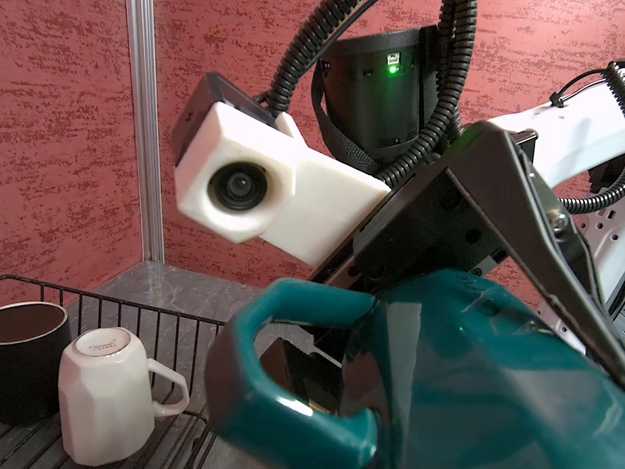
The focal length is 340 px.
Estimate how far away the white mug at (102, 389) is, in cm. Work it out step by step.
True size: about 12.5 cm
Edges: (66, 347), (146, 439)
Size in pixels = sqrt((146 - 66)^2 + (439 - 347)^2) = 122 px
Depth = focal length * true size / size in pixels = 340 * 12.5 / 122 = 34.8 cm
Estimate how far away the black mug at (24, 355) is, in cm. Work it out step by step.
True size: about 12.3 cm
Edges: (12, 304), (39, 419)
Size in pixels = sqrt((39 - 12)^2 + (419 - 304)^2) = 118 px
Depth = focal length * true size / size in pixels = 340 * 12.3 / 118 = 35.4 cm
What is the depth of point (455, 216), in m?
0.134
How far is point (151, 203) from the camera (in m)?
0.781
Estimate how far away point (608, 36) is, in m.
0.568
